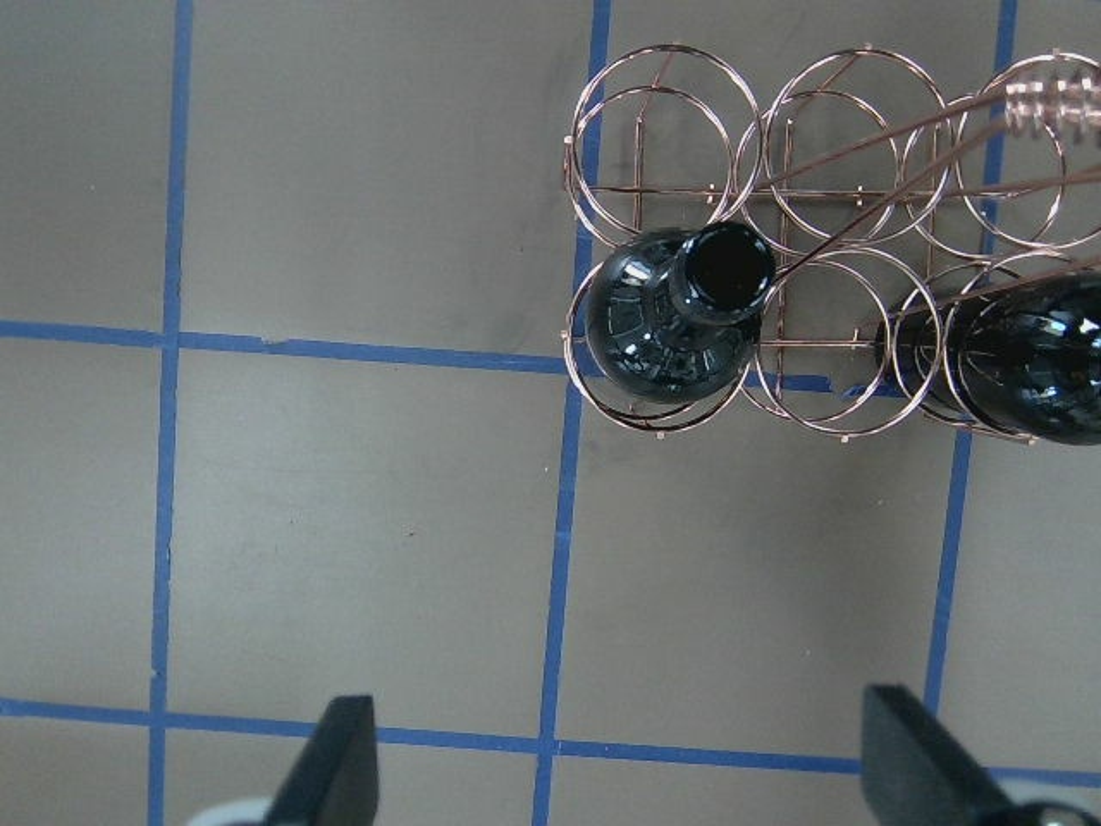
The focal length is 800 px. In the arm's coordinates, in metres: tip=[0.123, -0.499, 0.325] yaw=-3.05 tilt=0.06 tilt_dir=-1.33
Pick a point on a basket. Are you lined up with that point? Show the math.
Basket: pixel (826, 226)
Spot straight below the gripper: (581, 490)
Gap right in the image ≈ 0.149 m
Gap up in the image ≈ 0.156 m
Image right, in the arm's axes = (cos(yaw), sin(yaw)) = (cos(-3.05), sin(-3.05)) = (-0.996, -0.091)
Image up, in the arm's axes = (-sin(yaw), cos(yaw)) = (0.091, -0.996)
Move = gap right × image right + gap up × image up = 0.149 × (-0.996, -0.091) + 0.156 × (0.091, -0.996) = (-0.134, -0.169) m
New position = tip + move = (0.123, -0.499) + (-0.134, -0.169) = (-0.011, -0.668) m
Distance to move = √((-0.134)² + (-0.169)²) = 0.216 m
Lined up (within 0.02 m)? 0.216 ≥ 0.02, so no
